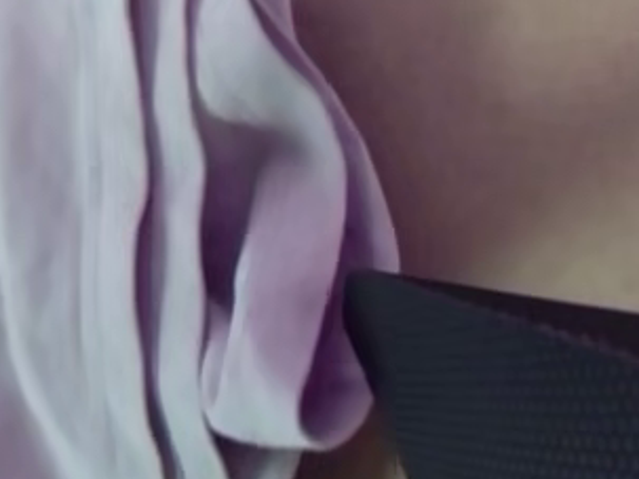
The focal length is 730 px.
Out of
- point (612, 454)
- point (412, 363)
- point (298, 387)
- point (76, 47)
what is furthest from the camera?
point (76, 47)

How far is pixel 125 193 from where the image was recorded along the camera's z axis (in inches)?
5.59

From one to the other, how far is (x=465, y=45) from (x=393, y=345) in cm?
7.4

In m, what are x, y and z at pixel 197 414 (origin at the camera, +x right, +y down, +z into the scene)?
(-0.023, 0.036, 0.144)

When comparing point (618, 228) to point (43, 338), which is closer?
point (618, 228)

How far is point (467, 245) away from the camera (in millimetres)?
154

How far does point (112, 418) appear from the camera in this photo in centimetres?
15.3

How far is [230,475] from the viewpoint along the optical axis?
0.15 meters

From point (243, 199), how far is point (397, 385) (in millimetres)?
53

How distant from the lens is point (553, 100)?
0.461 ft

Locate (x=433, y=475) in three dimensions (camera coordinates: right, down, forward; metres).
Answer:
(0.017, 0.032, 0.095)

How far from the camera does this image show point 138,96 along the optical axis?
0.448 ft

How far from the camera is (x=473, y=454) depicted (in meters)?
0.09

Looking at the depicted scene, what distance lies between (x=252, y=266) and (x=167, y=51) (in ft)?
0.14

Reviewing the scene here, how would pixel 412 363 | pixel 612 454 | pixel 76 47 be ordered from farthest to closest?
1. pixel 76 47
2. pixel 412 363
3. pixel 612 454

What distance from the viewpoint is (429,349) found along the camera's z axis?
9.4 centimetres

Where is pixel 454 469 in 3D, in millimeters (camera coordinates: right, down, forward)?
(18, 30, 89)

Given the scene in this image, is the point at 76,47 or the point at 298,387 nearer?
the point at 298,387

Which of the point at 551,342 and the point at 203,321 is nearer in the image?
the point at 551,342

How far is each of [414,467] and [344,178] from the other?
55mm

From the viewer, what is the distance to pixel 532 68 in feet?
0.47

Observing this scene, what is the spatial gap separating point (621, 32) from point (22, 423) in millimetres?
162

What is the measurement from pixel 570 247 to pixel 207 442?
8.2cm
